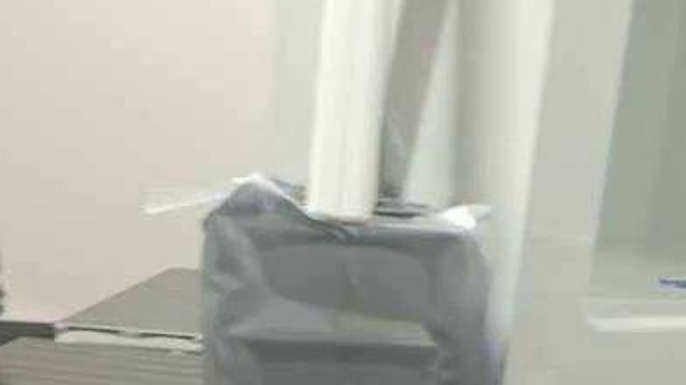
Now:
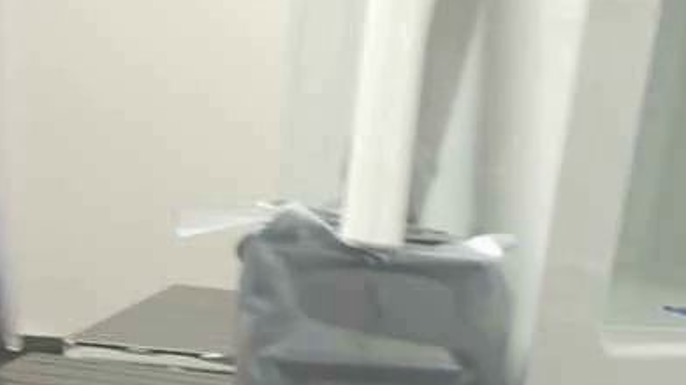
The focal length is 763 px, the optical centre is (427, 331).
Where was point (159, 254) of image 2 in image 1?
[160, 239]
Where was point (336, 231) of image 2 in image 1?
[302, 204]
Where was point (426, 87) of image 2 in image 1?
[406, 55]
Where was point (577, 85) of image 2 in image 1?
[555, 45]
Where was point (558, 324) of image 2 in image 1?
[541, 297]
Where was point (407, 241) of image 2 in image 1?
[377, 214]
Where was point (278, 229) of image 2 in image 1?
[239, 202]
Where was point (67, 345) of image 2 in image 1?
[57, 330]
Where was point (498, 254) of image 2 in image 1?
[472, 225]
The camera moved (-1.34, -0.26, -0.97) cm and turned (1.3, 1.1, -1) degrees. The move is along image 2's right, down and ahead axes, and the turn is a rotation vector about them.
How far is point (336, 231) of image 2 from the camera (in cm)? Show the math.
Same point in image 1: (302, 204)
Lens distortion: small
Without the rotation = (302, 204) rotated by (-1.3, -1.1, 1) degrees = (289, 219)
Disparity in x = 289 - 336 = -47 px
Pixels from centre = 289 - 427 = -138 px
Depth = (focal length * move right - pixels from centre * move ahead) / disparity = (763 * (-1.34) - (-138) * (-0.97)) / (-47) = (-1022.42 - 133.86) / (-47) = -1156.28 / (-47) = 24.6 cm
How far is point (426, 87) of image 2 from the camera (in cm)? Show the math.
Same point in image 1: (406, 55)
Lens distortion: small
Without the rotation = (406, 55) rotated by (-1.3, -1.1, 1) degrees = (396, 74)
Disparity in x = 396 - 426 = -30 px
Pixels from centre = 396 - 427 = -31 px
Depth = (focal length * move right - pixels from centre * move ahead) / disparity = (763 * (-1.34) - (-31) * (-0.97)) / (-30) = (-1022.42 - 30.07) / (-30) = -1052.49 / (-30) = 35.1 cm
